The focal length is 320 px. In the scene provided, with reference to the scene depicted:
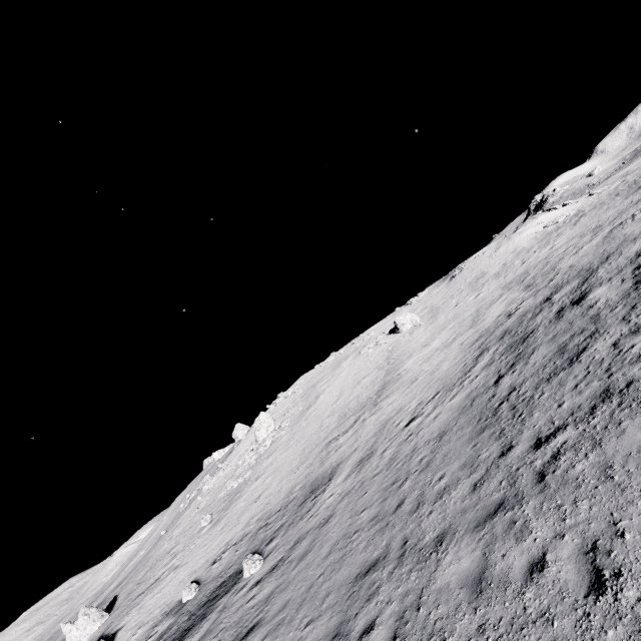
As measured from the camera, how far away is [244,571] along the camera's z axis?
51.9 ft

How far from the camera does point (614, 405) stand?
7.72 metres

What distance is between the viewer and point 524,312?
20.2m

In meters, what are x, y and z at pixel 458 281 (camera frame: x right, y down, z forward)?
(20.22, -5.66, 47.06)

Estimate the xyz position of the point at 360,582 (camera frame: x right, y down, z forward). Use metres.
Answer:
(1.10, 7.31, 8.95)

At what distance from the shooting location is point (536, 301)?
20.4m

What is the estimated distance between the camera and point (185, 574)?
23844mm

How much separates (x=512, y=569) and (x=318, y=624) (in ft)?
18.9

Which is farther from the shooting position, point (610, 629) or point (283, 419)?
point (283, 419)

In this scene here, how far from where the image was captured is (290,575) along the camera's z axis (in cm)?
1249

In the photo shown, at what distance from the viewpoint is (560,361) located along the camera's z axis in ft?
38.0

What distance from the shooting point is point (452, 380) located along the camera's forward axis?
1903 cm

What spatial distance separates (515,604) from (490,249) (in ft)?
165

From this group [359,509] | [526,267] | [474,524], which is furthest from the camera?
[526,267]

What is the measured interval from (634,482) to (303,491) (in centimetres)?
1899

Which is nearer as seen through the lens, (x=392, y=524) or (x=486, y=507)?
(x=486, y=507)

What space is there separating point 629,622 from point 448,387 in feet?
48.4

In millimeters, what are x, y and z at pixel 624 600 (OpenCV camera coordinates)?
(4131, 3804, 4355)

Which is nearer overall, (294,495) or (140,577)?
(294,495)

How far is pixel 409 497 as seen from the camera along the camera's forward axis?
436 inches

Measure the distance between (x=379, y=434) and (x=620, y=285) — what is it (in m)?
14.1

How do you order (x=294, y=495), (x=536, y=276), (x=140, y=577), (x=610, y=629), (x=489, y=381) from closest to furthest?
1. (x=610, y=629)
2. (x=489, y=381)
3. (x=294, y=495)
4. (x=536, y=276)
5. (x=140, y=577)

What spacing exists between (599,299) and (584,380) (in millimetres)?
6509
